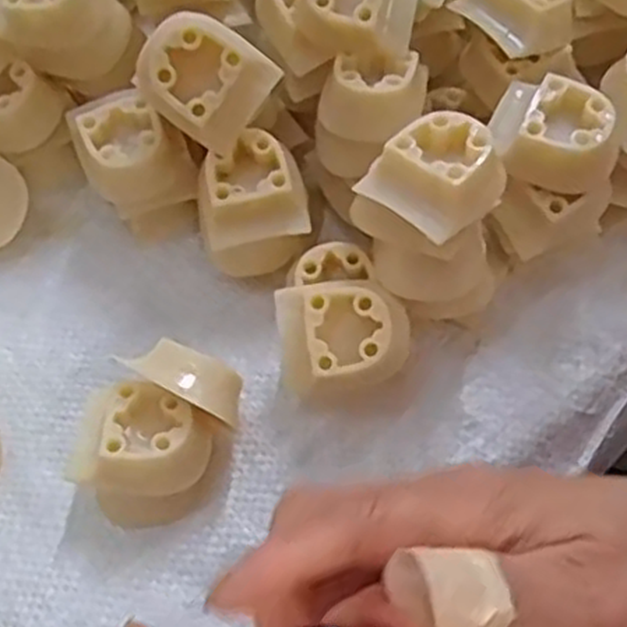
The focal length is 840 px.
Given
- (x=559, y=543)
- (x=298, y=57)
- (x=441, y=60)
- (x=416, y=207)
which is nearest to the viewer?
(x=559, y=543)

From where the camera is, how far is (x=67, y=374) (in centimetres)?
33.0

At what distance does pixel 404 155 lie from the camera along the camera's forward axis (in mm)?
280

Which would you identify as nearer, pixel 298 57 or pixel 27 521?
pixel 27 521

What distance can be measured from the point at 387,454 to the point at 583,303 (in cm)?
10.0

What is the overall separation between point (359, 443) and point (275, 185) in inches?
3.96

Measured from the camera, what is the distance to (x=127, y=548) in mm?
295

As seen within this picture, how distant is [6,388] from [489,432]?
18.7 centimetres

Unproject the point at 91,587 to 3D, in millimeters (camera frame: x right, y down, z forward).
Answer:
(-77, 95, 288)

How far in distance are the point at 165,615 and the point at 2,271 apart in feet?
0.520

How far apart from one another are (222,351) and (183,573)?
0.287 feet

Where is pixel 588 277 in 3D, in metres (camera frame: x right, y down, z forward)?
(0.109, -0.014, 0.341)

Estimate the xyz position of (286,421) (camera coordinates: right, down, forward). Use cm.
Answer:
(-1.0, 4.0, 31.5)

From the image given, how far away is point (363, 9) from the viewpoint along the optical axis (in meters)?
0.309

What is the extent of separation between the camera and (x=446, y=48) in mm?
371

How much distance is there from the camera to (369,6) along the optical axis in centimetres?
30.8

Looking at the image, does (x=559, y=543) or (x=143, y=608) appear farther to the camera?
(x=143, y=608)

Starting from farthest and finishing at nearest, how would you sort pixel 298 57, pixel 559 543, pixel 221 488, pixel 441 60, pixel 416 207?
pixel 441 60 > pixel 298 57 > pixel 221 488 > pixel 416 207 > pixel 559 543

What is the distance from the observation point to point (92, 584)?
28.8 centimetres

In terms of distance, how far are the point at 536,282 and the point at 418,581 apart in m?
0.187

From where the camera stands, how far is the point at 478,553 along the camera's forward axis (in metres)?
0.194

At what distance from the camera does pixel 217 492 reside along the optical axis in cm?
30.6
